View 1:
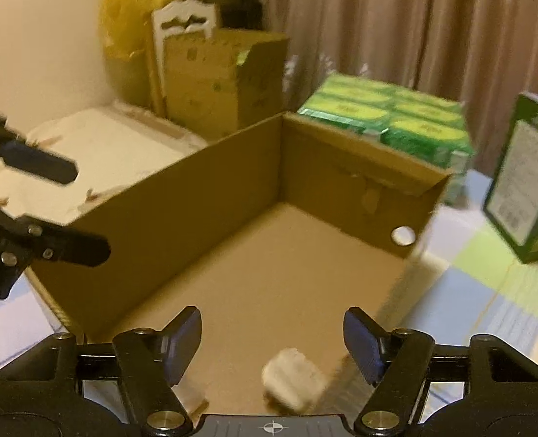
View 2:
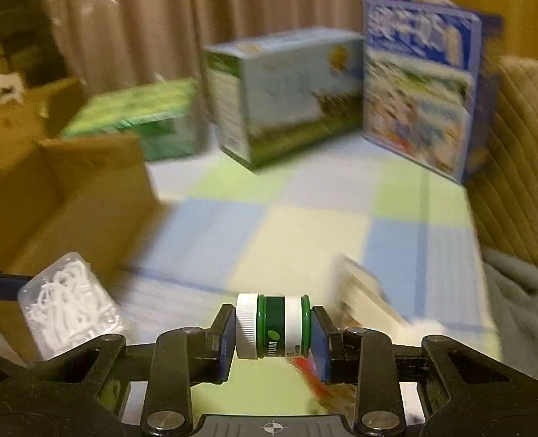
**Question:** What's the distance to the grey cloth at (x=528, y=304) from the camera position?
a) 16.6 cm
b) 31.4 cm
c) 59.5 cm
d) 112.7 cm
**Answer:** c

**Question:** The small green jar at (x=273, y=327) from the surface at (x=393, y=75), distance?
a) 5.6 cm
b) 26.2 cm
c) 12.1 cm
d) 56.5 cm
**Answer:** d

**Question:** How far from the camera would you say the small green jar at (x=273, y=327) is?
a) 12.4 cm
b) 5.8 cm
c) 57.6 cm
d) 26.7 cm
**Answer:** a

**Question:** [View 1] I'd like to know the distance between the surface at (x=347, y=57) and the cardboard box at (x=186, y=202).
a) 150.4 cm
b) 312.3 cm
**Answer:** a

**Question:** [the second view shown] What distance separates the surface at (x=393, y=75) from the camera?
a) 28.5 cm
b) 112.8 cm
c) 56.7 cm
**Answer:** c

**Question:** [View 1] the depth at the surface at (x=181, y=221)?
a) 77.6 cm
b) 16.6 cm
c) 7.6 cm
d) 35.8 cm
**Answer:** d

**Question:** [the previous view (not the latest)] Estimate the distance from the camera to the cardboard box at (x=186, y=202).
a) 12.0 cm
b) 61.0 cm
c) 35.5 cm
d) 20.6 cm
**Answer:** c

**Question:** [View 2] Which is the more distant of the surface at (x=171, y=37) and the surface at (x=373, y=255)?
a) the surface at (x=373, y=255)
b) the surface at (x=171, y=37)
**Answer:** b

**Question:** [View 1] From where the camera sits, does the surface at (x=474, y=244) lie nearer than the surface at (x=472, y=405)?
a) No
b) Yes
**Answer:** a

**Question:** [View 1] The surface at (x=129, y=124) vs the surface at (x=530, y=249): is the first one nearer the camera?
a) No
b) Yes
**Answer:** a

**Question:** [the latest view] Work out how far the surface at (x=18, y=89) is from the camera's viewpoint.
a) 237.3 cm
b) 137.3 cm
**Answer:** b

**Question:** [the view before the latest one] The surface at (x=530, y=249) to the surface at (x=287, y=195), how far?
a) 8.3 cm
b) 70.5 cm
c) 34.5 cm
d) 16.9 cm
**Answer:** c

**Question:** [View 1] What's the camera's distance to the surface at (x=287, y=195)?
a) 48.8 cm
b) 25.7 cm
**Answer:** a

